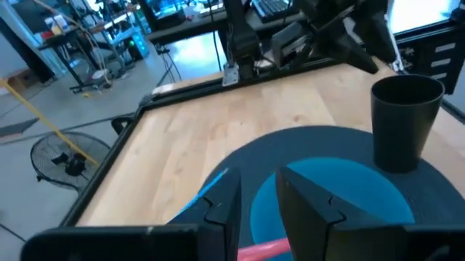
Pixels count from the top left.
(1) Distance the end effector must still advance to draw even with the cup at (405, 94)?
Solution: 8.7 inches
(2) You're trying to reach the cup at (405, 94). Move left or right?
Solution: right
